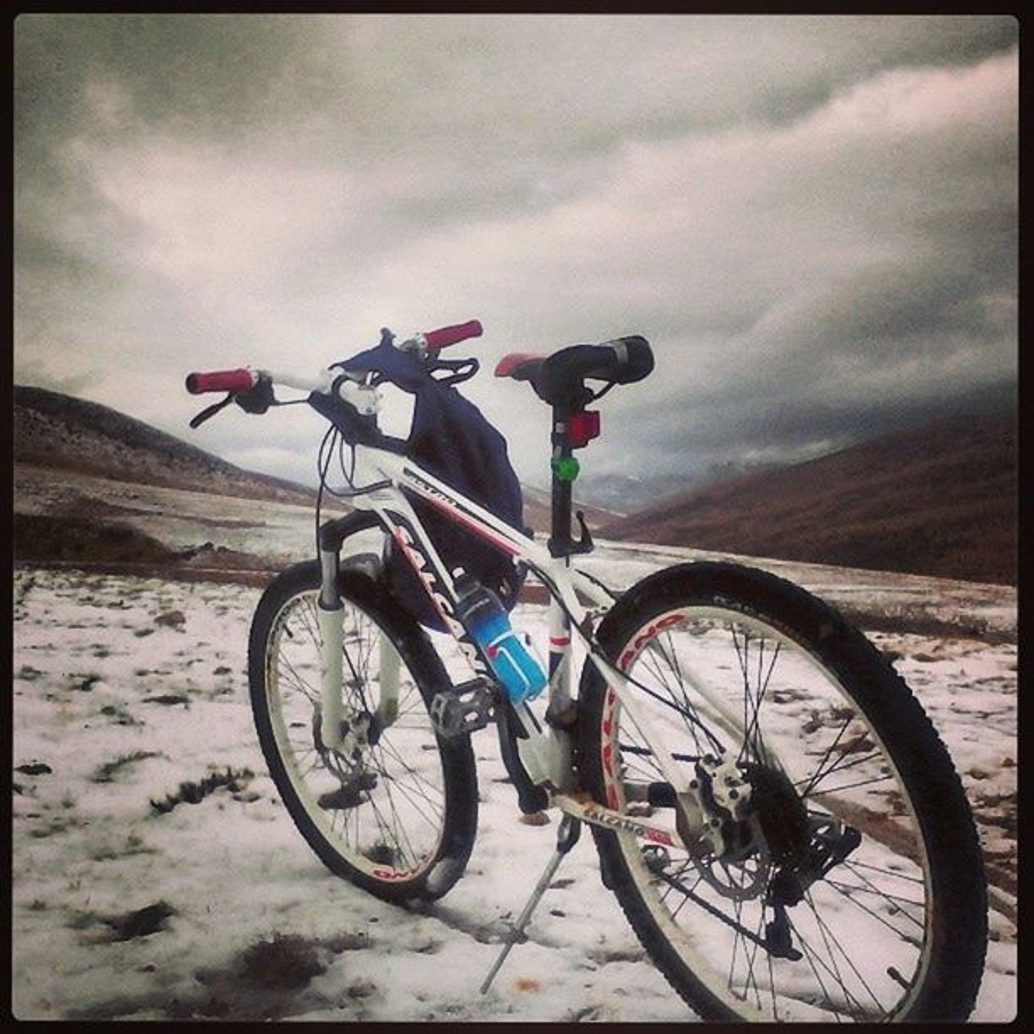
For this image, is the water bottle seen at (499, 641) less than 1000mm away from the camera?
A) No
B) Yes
A
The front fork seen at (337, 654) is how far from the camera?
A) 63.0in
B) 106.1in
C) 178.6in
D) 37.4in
B
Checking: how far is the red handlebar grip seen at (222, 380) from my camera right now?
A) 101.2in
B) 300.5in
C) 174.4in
A
